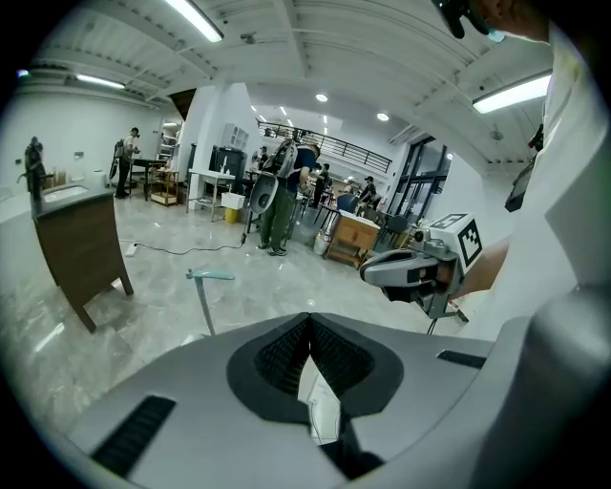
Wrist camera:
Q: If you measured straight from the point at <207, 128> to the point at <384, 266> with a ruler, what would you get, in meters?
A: Around 3.319 m.
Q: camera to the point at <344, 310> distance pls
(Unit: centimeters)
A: The point at <344, 310> sits about 131.2 cm away.
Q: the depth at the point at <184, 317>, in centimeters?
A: Roughly 74.3 cm from the viewpoint.
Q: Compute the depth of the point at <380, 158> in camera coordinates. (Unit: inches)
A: That's 234.5 in.
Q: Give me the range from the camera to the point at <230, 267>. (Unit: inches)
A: 53.8 in or so.
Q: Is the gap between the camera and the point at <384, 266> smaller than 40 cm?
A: yes
